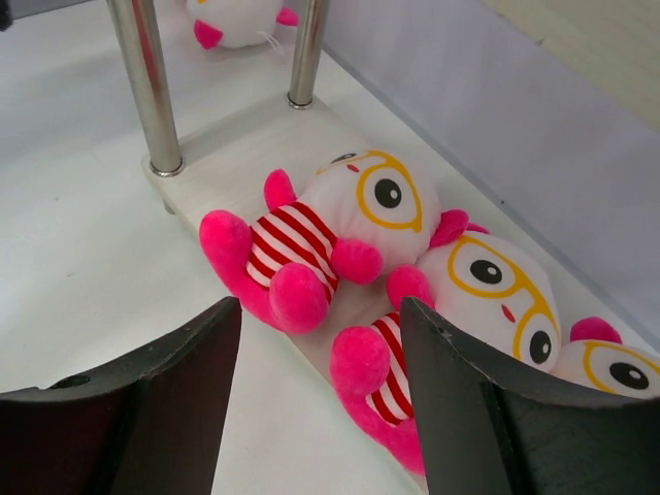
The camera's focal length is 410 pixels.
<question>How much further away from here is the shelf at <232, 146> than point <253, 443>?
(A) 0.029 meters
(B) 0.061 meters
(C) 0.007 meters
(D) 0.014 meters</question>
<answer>B</answer>
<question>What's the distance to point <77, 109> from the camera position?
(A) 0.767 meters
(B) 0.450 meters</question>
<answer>B</answer>
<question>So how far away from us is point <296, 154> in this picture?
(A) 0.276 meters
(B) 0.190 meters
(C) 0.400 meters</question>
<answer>C</answer>
